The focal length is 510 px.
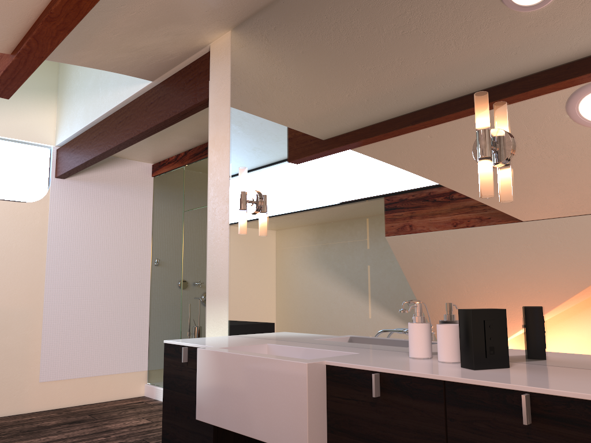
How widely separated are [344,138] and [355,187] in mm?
229

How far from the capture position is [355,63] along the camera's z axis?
2116mm

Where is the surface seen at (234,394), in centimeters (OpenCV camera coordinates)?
(-21, 54, 180)

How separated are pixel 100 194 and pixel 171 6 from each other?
341 centimetres

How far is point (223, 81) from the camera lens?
9.44ft

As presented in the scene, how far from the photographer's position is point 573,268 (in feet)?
4.64

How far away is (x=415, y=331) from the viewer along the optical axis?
1632 millimetres

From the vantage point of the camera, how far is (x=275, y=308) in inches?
92.2

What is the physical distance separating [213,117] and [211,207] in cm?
52

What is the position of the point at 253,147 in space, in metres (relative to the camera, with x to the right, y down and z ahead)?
(-0.21, -0.47, 2.57)

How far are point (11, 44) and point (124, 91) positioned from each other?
6.08 feet

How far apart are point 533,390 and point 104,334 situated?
477 centimetres

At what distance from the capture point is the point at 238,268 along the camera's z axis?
2.57 meters

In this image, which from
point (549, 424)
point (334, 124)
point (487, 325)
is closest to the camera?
point (549, 424)

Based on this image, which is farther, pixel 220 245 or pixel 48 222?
pixel 48 222

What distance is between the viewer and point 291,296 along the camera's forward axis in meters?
2.26

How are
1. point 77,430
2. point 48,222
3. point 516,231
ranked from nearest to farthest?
point 516,231, point 77,430, point 48,222

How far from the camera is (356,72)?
2105 millimetres

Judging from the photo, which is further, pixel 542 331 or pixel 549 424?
pixel 542 331

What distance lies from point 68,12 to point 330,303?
1.45 m

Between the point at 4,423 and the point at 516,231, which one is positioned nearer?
the point at 516,231

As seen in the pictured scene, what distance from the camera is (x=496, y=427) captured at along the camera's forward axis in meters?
1.19

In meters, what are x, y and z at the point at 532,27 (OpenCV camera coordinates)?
(0.73, -0.66, 1.58)
